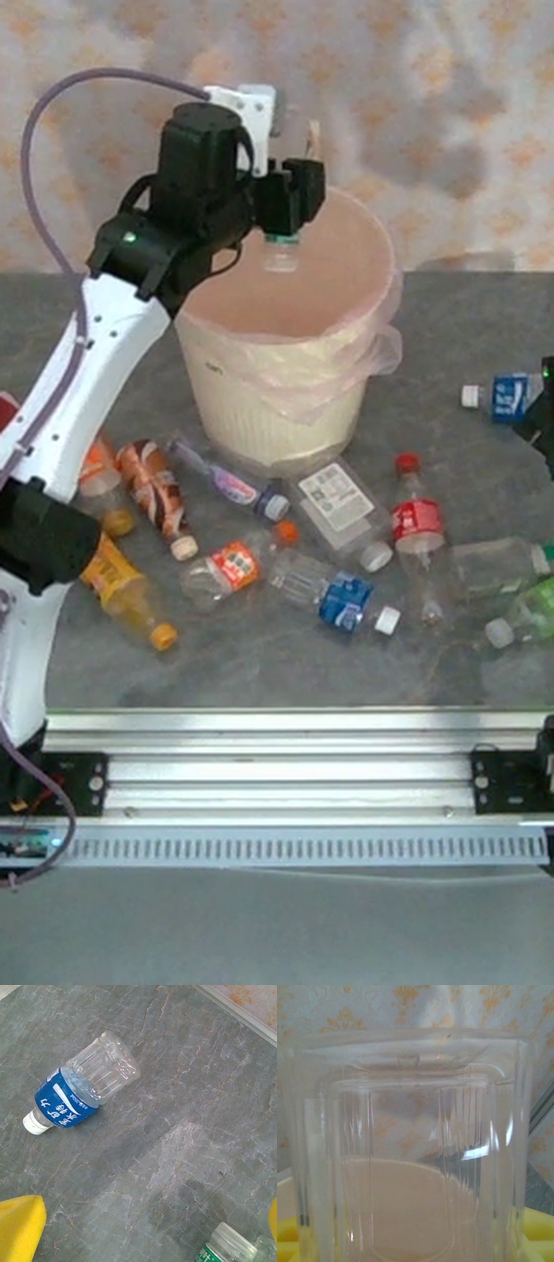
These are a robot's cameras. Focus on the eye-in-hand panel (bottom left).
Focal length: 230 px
The left/right displacement of the blue-label bottle near [82, 1089] relative to the tool tip is 84 millimetres left.
The blue-label bottle near [82, 1089] lies ahead of the gripper tips, along the gripper axis, by 176 millimetres.
